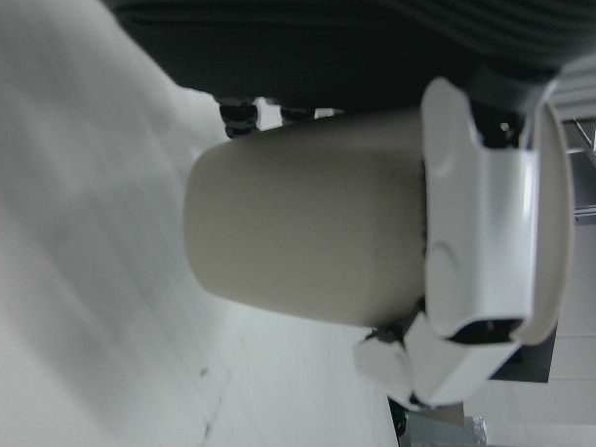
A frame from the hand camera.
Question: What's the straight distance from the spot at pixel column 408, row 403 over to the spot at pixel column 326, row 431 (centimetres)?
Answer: 39 centimetres

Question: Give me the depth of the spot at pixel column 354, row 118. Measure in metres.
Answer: 0.12 metres

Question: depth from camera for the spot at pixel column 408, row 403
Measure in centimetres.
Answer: 10 centimetres

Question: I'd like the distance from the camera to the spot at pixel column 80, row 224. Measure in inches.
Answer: 7 inches

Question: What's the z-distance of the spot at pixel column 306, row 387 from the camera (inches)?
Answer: 16 inches

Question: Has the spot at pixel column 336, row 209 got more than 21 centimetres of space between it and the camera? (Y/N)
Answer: N

